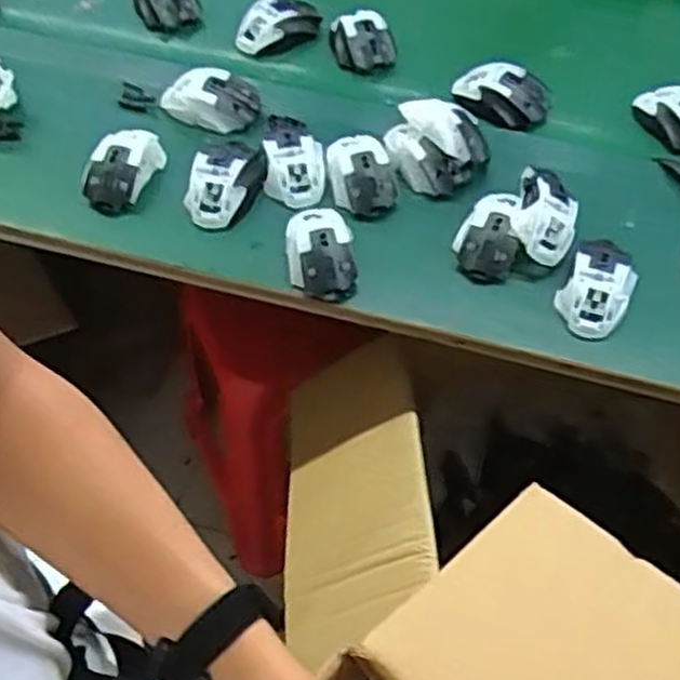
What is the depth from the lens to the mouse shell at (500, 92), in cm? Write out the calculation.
Edges: (455, 79), (545, 120)
Actual span across the view ~ 11.6 cm
Span in the image = sqrt((545 - 455)**2 + (120 - 79)**2) = 99 px
Focal length ~ 810 px
Depth = focal length * actual span / span in the image = 810 * 11.6 / 99 = 94.9 cm
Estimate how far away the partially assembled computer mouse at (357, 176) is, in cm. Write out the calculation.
Edges: (361, 134), (361, 219)
Actual span across the view ~ 9.2 cm
Span in the image = 219 - 134 = 85 px
Depth = focal length * actual span / span in the image = 810 * 9.2 / 85 = 87.7 cm
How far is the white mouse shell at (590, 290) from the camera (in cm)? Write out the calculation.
Edges: (617, 246), (575, 337)
Actual span across the view ~ 9.9 cm
Span in the image = sqrt((617 - 575)**2 + (337 - 246)**2) = 100 px
Depth = focal length * actual span / span in the image = 810 * 9.9 / 100 = 80.2 cm
